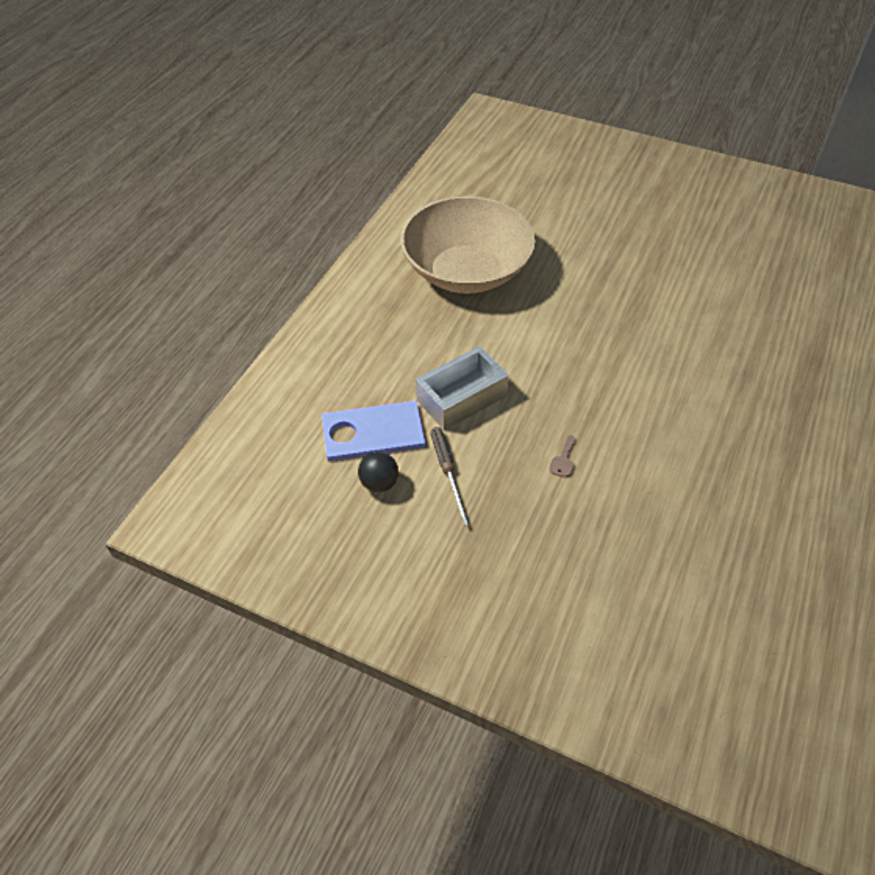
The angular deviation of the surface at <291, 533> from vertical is 90°.
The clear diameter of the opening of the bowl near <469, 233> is 0.162 meters.
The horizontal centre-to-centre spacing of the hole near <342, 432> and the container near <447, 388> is 0.143 meters.
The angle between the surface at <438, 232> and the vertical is 41°.
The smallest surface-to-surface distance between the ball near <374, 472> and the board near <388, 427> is 0.019 meters.
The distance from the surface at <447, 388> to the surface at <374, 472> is 0.163 meters.
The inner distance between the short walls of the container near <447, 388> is 0.075 meters.
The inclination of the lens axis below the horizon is 52°.
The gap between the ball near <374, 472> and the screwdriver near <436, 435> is 0.047 meters.
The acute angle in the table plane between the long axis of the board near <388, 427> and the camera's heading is 80°.
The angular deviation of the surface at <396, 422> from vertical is 90°.
